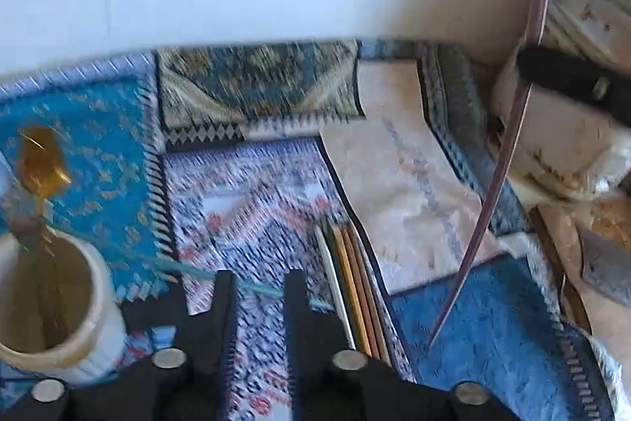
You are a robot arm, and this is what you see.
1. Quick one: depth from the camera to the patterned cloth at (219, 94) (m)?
0.448
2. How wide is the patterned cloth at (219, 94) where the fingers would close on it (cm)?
10.0
